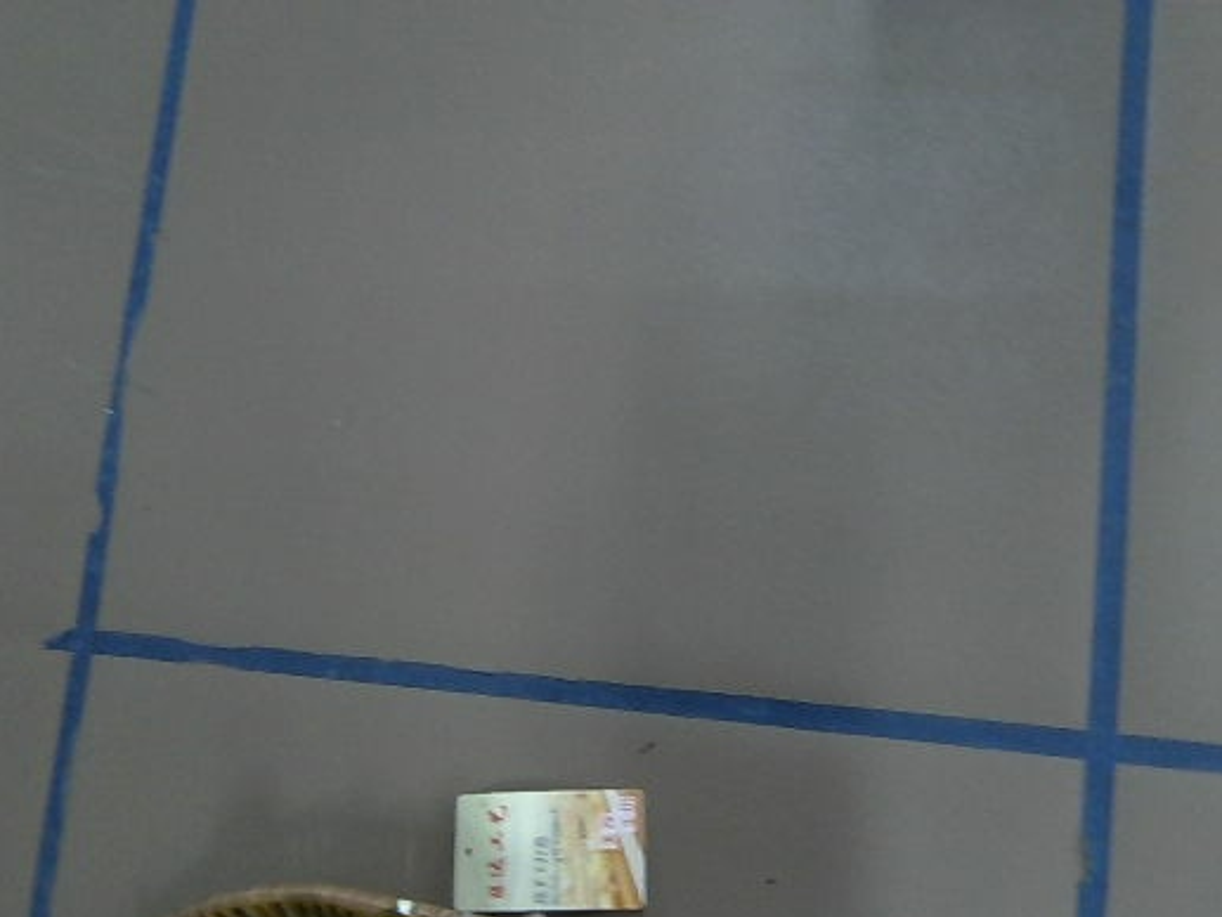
breadth of the paper tag @ (533, 849) (centimetres)	4
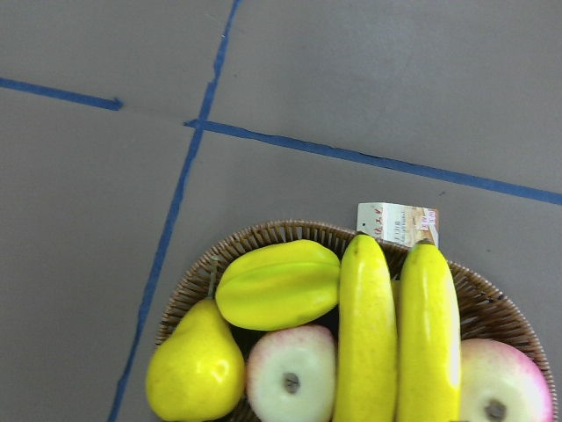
breadth of the ribbed starfruit @ (279, 286) (centimetres)	6
